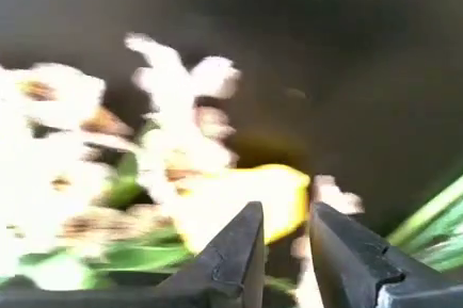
In the picture, is the leaf at (141, 258) further left or further right than the yellow tulip at (271, 183)?
=> left
With the yellow tulip at (271, 183) as the fixed target, is the leaf at (141, 258) moved down or up in the image?
=> up
